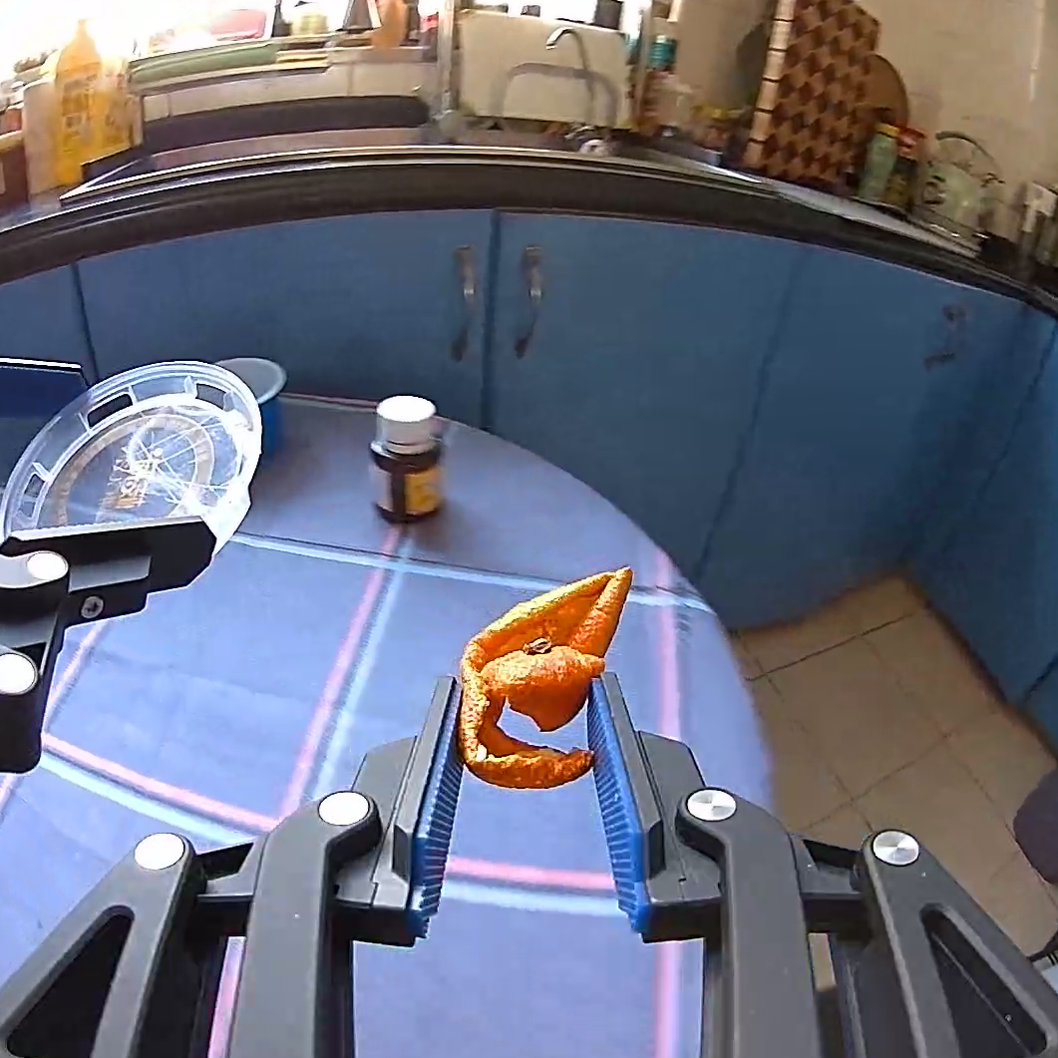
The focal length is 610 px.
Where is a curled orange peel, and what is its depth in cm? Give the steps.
Pixel: (542, 676)
Edges: (463, 655), (591, 683)
Apparent size = √((591 − 463)² + (683 − 655)²) = 131 px
True size ≈ 2.7 cm
Distance from the camera = focal length × true size ÷ apparent size = 610 × 2.7 ÷ 131 = 12.6 cm
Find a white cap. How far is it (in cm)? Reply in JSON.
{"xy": [406, 418], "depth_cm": 33.2}
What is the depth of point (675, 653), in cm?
31.0
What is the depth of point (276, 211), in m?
0.42
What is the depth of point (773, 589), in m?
1.06
